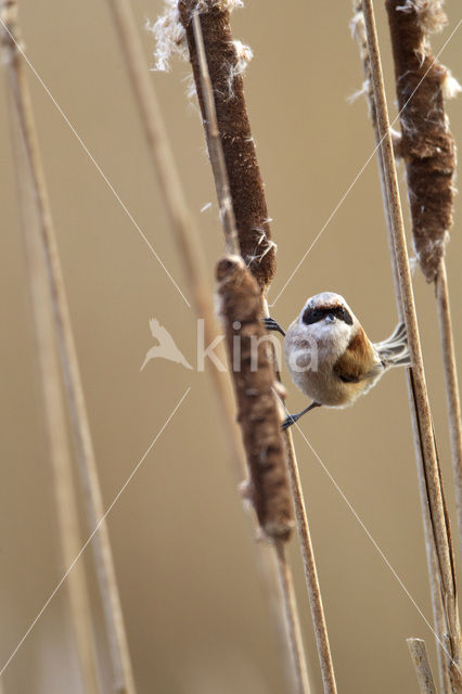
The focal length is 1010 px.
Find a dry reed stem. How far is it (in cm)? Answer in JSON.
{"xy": [411, 403], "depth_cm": 31.0}
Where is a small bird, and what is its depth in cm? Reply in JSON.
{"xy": [335, 354], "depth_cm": 33.7}
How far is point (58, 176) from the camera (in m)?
0.465
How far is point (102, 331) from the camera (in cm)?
46.8
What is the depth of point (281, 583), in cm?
24.7
